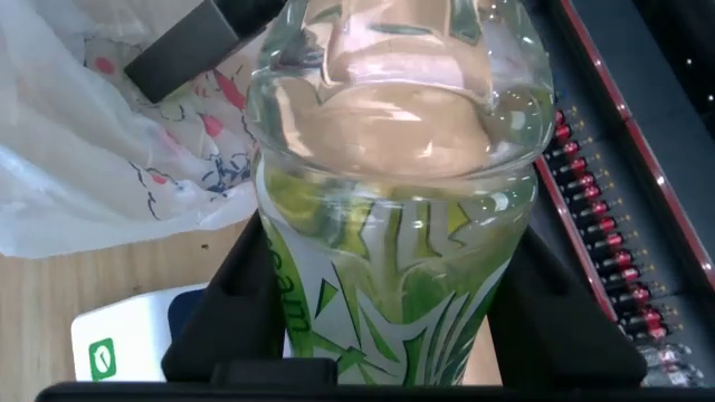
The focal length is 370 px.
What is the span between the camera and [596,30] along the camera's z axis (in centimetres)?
165.2

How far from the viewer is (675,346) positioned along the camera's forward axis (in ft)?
4.878

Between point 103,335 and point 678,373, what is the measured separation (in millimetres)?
2008

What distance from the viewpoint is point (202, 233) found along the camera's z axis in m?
0.301

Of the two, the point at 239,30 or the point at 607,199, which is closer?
the point at 239,30

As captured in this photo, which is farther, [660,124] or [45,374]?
[660,124]

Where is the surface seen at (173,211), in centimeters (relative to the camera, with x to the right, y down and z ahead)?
(-11.4, 0.7, 22.9)

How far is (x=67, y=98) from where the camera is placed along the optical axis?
21.6 centimetres

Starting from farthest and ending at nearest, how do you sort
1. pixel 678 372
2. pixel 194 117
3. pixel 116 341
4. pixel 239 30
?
pixel 678 372 → pixel 194 117 → pixel 239 30 → pixel 116 341

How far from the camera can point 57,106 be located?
209 mm

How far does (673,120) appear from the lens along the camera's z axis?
60.69 inches

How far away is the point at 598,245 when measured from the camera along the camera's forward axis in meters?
1.610

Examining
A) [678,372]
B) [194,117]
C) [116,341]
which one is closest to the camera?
[116,341]

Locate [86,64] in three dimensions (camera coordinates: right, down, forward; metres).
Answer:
(-0.197, -0.100, 0.266)

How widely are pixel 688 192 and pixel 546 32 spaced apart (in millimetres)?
935

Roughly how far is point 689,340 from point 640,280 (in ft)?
0.898

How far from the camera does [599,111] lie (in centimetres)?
164.4

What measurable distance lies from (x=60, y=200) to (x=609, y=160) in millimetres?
1930

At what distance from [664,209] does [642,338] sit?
546mm

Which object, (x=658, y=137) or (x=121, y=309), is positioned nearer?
(x=121, y=309)

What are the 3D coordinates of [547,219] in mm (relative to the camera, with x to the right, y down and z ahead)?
(913, 92, 1732)

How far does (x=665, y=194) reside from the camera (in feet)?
4.879

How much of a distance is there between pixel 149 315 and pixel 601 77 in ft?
6.324
